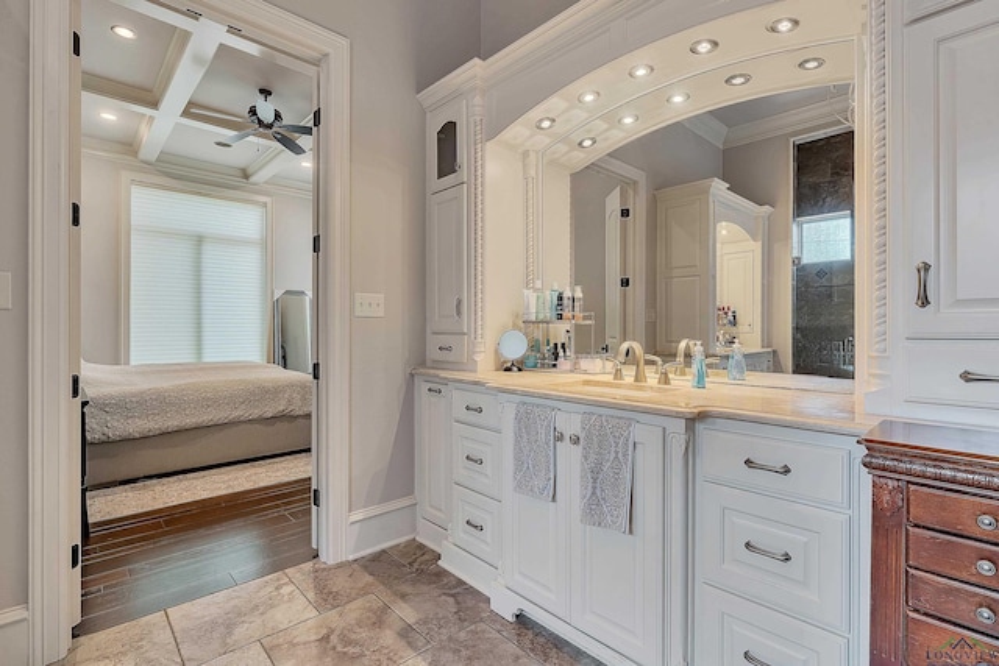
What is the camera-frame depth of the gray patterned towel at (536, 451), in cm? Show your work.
Edge pixels: (534, 403), (534, 498)
Physical span across the line of sight ≈ 35.5 cm
Span in the image = 498 - 403 = 95 px
Focal length ≈ 500 px
Distance from the camera = focal length × physical span / span in the image = 500 × 35.5 / 95 = 186.8 cm
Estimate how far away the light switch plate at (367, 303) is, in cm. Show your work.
Edge pixels: (353, 305), (384, 305)
Physical span across the line of sight ≈ 16.0 cm
Span in the image = 384 - 353 = 31 px
Distance from the camera = focal length × physical span / span in the image = 500 × 16.0 / 31 = 258.1 cm
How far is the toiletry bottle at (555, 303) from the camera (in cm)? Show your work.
Edge pixels: (556, 285), (556, 320)
Physical span across the line of sight ≈ 18.7 cm
Span in the image = 320 - 285 = 35 px
Distance from the camera = focal length × physical span / span in the image = 500 × 18.7 / 35 = 267.1 cm
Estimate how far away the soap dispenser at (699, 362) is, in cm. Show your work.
Edge pixels: (699, 341), (699, 388)
Physical span across the line of sight ≈ 20.4 cm
Span in the image = 388 - 341 = 47 px
Distance from the camera = focal length × physical span / span in the image = 500 × 20.4 / 47 = 217.0 cm
